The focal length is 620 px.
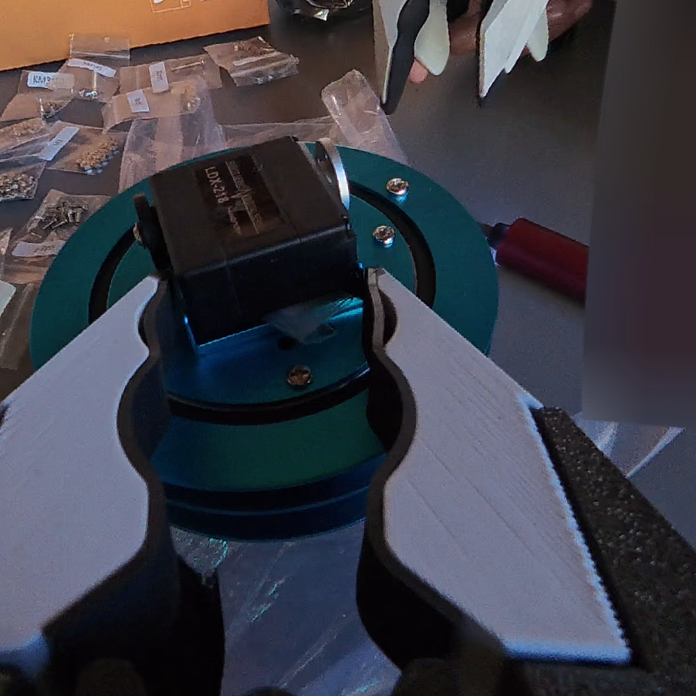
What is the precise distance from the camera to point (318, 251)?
0.133 metres

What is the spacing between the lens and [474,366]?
0.106m

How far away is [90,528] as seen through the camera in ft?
0.234

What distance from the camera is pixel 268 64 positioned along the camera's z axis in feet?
1.212

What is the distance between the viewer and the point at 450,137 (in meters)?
0.322

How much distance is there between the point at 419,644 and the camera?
73 mm

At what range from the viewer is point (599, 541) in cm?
7.8

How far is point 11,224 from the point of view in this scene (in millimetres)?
294
